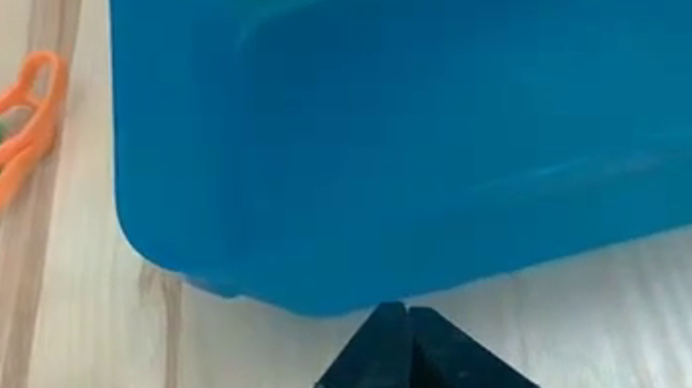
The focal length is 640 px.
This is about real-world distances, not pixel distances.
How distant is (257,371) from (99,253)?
66 mm

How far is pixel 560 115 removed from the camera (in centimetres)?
18.2

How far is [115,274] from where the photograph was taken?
19.2 cm

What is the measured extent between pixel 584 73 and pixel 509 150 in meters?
0.03

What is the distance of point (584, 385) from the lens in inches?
5.95

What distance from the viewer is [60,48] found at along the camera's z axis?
0.784 feet

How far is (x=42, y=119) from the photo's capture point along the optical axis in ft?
0.72

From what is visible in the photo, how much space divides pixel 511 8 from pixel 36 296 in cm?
17.2

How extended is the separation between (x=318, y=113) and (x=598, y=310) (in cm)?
9.9

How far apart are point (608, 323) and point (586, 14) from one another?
0.310 ft

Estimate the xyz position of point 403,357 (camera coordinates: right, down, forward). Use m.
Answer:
(0.007, 0.021, 0.082)

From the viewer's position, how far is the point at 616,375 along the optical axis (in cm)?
15.0

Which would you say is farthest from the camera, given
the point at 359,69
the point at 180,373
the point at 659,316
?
the point at 359,69

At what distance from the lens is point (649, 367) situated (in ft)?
0.49

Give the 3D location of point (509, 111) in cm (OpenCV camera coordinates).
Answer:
(4.7, -2.4, 18.6)

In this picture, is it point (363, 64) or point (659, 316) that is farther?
point (363, 64)

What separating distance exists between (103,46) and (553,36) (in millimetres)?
156

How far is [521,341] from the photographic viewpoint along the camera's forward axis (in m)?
0.16

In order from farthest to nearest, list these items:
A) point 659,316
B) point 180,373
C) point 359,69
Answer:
1. point 359,69
2. point 180,373
3. point 659,316

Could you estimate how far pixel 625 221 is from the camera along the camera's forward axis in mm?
149

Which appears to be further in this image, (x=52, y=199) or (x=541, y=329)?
(x=52, y=199)

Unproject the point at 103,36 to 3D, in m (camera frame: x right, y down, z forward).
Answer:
(-0.088, -0.057, 0.236)

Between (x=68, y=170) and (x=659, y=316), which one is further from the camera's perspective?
(x=68, y=170)
